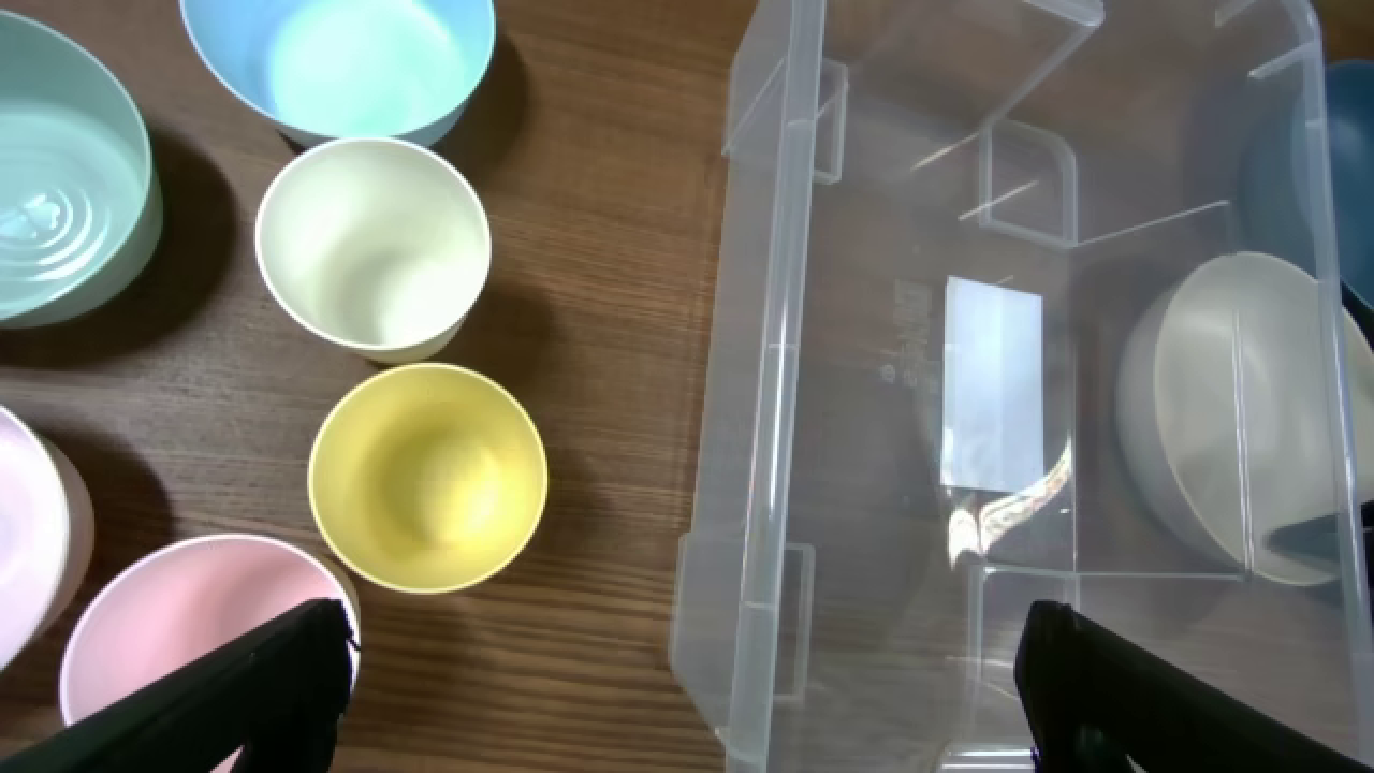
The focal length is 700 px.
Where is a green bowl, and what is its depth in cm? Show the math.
Location: (78, 181)
Edges: (81, 48), (81, 314)
Apparent span = 314 - 48 = 266 px
Real span ≈ 10.0 cm
Depth = focal length × real span / apparent span = 700 × 10.0 / 266 = 26.3 cm
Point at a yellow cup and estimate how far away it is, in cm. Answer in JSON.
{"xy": [426, 458], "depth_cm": 30.6}
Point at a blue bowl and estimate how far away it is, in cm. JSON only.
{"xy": [355, 67], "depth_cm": 32.8}
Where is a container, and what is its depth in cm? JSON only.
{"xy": [990, 147], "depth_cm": 43.4}
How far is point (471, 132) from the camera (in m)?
0.341
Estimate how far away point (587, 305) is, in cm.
34.4
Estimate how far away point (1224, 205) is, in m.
0.347
